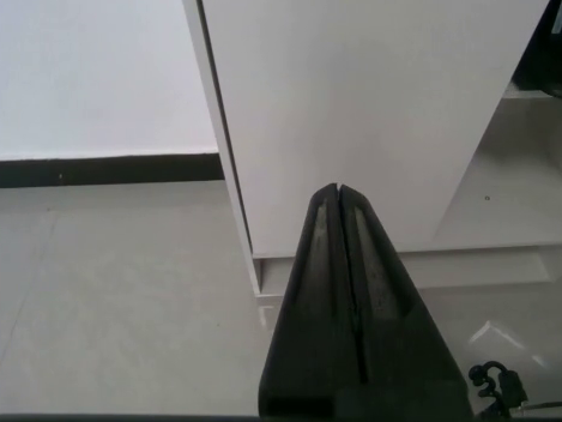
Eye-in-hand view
Q1. What depth does the camera see point (397, 178) at (mm)? Digits only.
A1. 346

Q2. how far point (72, 319) from point (292, 109)
In mm, please. Digits only.
A2. 430

Q3. depth from camera for point (32, 269)
In mm, please. Digits only.
A3. 569

Q4. What's the 3D distance point (32, 269) to point (397, 178) (mm)? Digits only.
A4. 518

Q5. From this vantage point, how far off is point (72, 319) (mm)? Digits only.
A5. 525

Q6. Seen from the camera, which is farther off, point (322, 90) or point (176, 267)?
A6. point (176, 267)

Q7. Tell me how far into the scene point (292, 109) sits, measured from the camera. In mm, please. Digits only.
A7. 283

